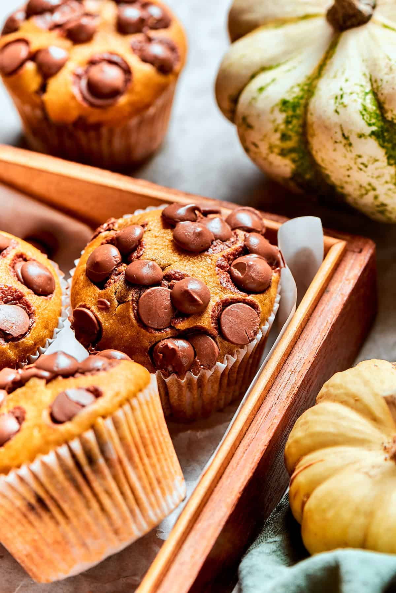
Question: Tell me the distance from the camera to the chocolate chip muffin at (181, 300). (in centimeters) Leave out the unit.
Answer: 28.7

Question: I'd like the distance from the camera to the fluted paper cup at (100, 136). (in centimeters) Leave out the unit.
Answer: 38.1

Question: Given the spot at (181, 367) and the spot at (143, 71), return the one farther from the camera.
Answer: spot at (143, 71)

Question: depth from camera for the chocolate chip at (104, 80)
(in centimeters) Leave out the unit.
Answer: 35.8

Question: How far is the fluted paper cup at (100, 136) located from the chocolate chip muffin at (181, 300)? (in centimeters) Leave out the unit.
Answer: 12.2

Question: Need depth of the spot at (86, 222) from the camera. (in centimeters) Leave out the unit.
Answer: 36.6

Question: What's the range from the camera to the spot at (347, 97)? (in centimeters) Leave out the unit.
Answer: 32.3

